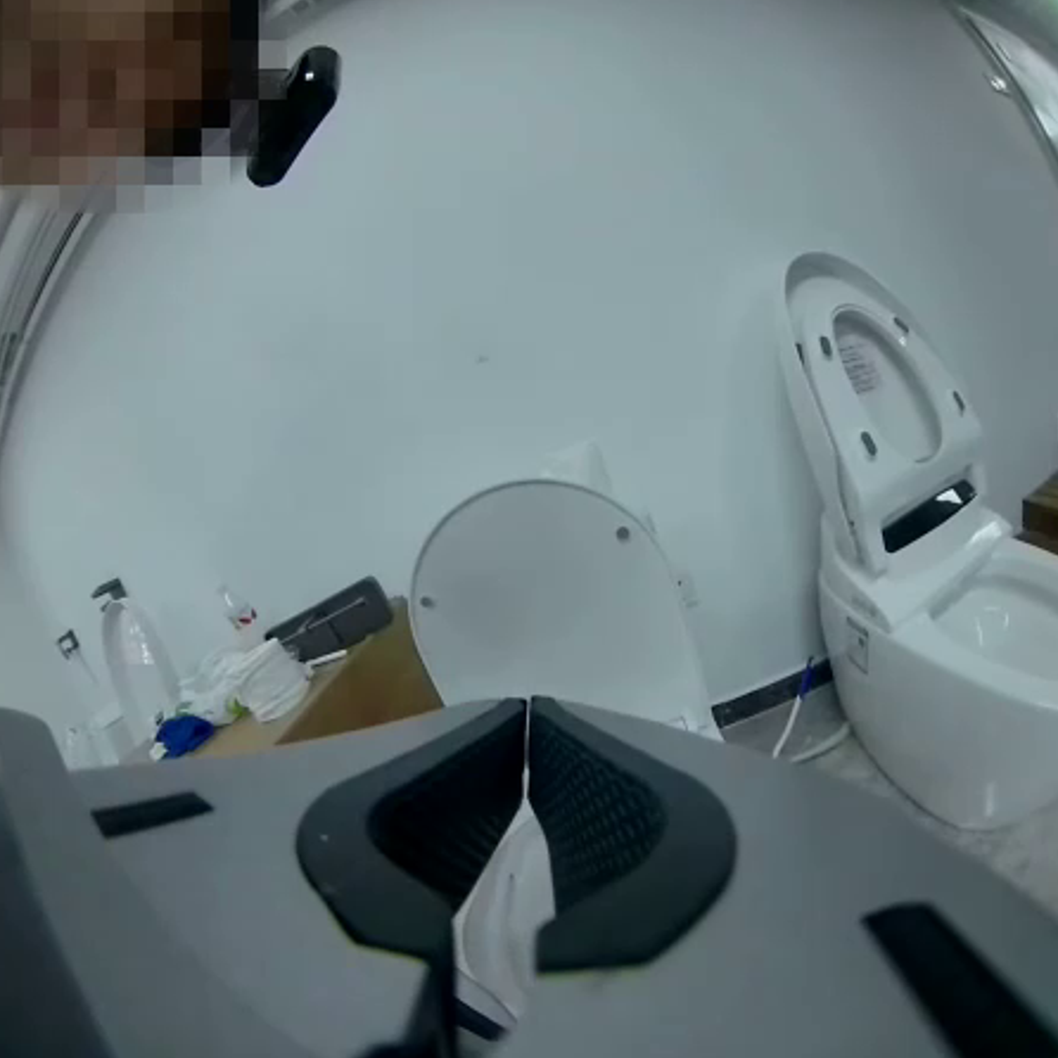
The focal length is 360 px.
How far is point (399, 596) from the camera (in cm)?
78.0
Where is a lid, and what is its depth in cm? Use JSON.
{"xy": [551, 601], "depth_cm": 45.6}
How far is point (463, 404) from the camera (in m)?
0.688
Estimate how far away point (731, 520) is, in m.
0.712
